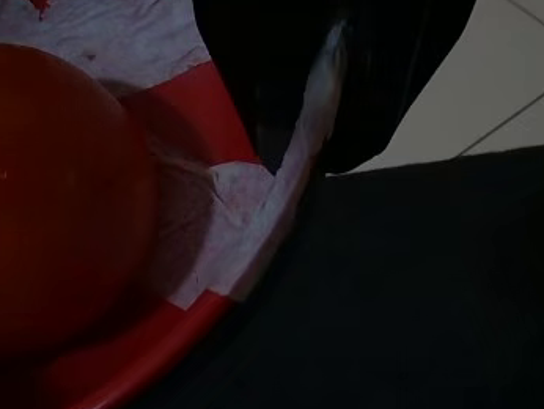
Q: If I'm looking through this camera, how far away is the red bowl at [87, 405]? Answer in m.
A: 0.082
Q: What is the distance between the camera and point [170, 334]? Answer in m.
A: 0.081
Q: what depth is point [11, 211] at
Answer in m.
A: 0.099
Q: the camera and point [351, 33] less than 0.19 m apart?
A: Yes.
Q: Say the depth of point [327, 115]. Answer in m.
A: 0.088
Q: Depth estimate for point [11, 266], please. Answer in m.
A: 0.100
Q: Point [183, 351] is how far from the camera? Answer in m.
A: 0.079
